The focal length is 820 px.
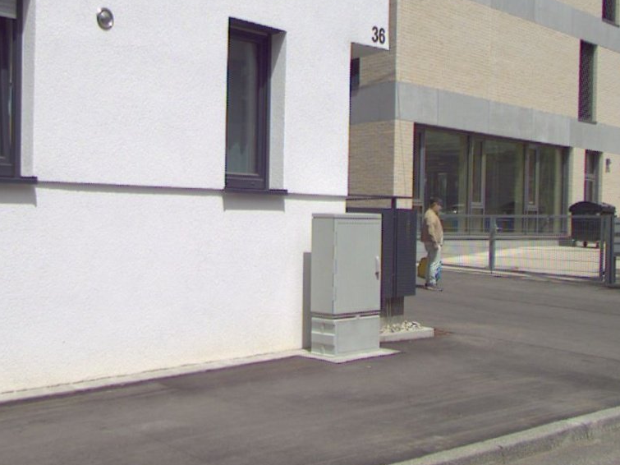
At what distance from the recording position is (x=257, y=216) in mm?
8018

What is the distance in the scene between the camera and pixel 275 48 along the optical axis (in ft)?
27.3

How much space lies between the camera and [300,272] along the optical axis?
8512 mm

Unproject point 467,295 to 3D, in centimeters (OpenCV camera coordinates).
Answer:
(258, 102, 1444)

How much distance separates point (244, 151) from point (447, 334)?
3.46m

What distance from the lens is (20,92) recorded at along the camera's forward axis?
6.11 metres

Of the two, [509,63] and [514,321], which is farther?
[509,63]

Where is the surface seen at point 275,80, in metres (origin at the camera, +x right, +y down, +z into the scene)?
(-0.37, -1.49, 8.34)

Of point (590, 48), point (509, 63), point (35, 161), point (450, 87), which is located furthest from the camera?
point (590, 48)

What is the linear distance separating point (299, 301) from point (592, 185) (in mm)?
24780

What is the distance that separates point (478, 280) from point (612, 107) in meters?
16.4

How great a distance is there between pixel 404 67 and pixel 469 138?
4.15m

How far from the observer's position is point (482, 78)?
24340mm

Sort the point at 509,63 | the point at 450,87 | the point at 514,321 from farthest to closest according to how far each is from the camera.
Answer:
the point at 509,63
the point at 450,87
the point at 514,321

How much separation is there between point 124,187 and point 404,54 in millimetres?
15720

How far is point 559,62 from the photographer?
27.9 metres

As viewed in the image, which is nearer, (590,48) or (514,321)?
(514,321)

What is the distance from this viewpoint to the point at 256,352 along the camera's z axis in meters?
8.02

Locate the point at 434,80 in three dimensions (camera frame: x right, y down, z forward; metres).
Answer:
(3.20, -3.90, 22.50)

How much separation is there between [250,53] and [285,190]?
147 centimetres

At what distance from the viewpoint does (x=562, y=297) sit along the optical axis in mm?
14564

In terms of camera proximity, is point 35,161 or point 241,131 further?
point 241,131

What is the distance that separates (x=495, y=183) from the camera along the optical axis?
3112 cm
